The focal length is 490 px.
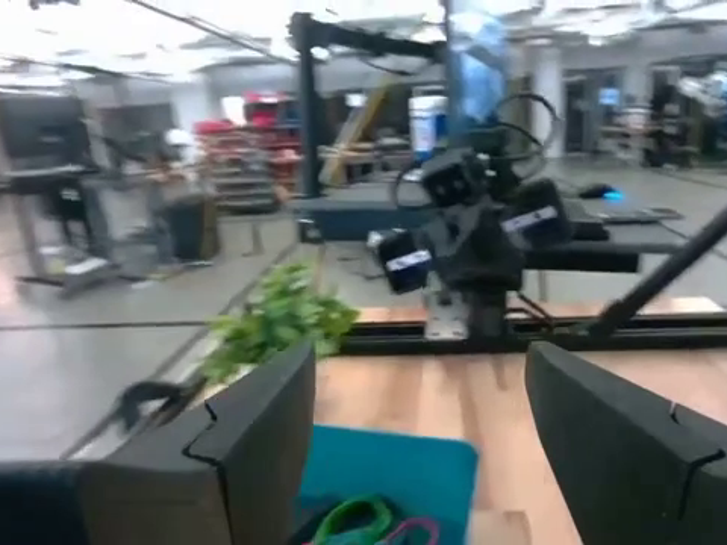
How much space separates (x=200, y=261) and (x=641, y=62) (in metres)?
4.422

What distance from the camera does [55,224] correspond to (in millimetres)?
4230

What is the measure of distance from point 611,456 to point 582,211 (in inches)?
41.72

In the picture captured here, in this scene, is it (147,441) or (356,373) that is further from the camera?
(356,373)

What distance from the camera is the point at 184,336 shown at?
3028 mm

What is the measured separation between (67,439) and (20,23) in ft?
13.072

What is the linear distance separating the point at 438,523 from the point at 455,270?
206 mm

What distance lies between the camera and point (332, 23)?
1055 millimetres

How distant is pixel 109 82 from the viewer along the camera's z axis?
4.534 m

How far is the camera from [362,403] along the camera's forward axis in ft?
1.831

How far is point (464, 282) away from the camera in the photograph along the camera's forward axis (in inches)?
25.07

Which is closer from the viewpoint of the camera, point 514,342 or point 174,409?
point 174,409

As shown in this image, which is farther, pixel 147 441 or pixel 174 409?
pixel 174 409

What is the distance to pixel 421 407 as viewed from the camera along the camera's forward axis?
53.7cm

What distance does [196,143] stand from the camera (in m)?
4.773

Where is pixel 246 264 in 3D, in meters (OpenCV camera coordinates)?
(-1.053, -0.073, 4.451)

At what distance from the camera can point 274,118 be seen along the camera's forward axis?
16.031 feet

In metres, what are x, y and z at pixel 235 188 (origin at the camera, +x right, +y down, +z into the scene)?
(-1.275, -0.837, 4.944)

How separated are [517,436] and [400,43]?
0.976m

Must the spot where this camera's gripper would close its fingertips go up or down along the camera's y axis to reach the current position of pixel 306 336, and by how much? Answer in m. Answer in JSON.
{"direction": "down", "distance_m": 0.045}

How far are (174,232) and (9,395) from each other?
215.7 centimetres

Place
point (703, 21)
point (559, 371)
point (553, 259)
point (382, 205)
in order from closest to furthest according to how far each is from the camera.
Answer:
point (559, 371) → point (553, 259) → point (382, 205) → point (703, 21)

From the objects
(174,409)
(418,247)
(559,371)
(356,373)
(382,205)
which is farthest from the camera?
(382,205)

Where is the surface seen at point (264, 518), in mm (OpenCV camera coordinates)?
(-15, 37, 72)

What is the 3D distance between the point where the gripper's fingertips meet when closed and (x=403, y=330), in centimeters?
60.0

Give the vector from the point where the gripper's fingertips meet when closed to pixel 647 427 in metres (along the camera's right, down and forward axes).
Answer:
(0.025, 0.001, -0.044)

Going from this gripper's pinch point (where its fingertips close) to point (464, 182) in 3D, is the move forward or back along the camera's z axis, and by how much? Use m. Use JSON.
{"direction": "forward", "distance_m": 0.365}
